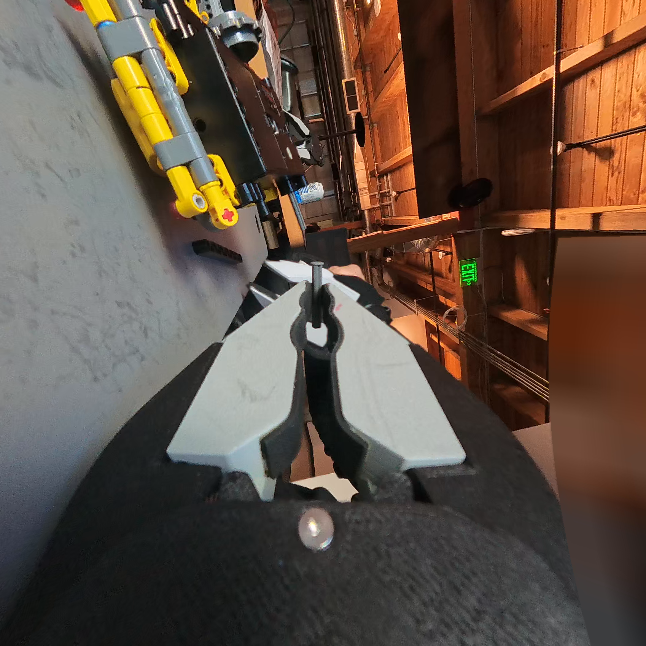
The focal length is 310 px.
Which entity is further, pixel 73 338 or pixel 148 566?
pixel 73 338

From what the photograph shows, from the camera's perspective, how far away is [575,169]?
2.867 metres

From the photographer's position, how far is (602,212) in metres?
2.432

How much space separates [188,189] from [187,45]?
6.8 cm

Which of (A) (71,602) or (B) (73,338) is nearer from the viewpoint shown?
(A) (71,602)

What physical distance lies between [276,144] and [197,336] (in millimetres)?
114

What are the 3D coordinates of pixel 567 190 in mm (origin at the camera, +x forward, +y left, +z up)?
(2979, -2370, 1299)

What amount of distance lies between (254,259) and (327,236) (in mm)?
1110

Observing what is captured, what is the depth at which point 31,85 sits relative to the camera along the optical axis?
7.4 cm

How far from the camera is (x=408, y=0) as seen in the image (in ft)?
10.463

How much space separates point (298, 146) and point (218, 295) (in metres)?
0.796

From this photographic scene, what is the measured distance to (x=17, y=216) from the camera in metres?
0.063

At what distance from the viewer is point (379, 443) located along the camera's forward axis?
68 millimetres

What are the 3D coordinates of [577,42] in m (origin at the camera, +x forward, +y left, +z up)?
(2.549, -2.140, 2.378)

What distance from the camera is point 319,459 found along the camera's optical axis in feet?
12.602

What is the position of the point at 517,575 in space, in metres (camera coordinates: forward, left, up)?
(0.046, -0.028, -0.037)

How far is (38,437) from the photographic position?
58 millimetres

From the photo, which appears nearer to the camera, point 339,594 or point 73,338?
point 339,594

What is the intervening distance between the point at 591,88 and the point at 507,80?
3.525 ft

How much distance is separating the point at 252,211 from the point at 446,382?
0.512m

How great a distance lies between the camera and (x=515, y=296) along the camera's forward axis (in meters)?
4.021
